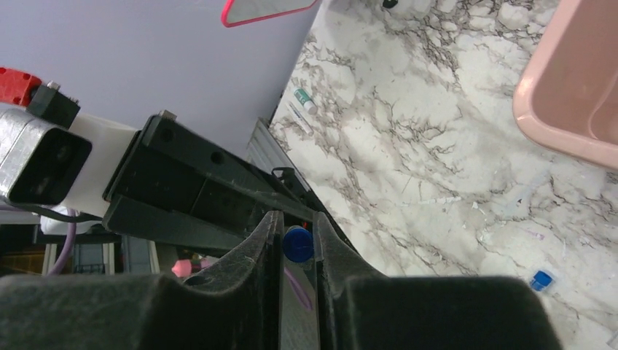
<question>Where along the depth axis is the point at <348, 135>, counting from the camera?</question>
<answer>approximately 53.7 cm</answer>
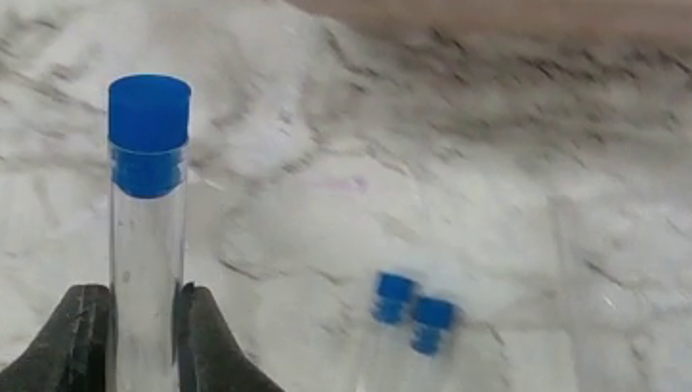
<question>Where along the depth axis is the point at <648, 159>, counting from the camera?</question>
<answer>approximately 29.1 cm</answer>
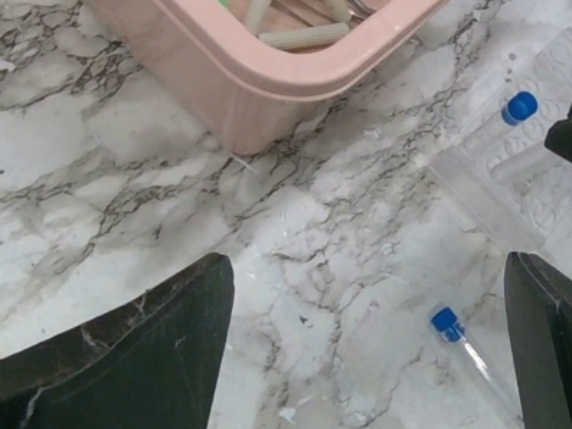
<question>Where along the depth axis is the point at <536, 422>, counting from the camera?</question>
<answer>approximately 11.2 cm</answer>
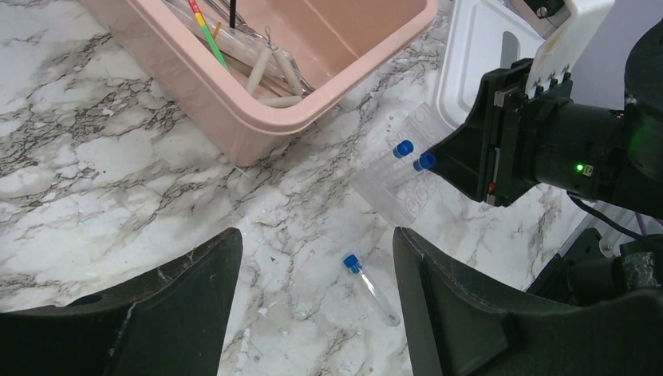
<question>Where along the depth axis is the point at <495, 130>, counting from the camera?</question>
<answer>approximately 23.5 cm</answer>
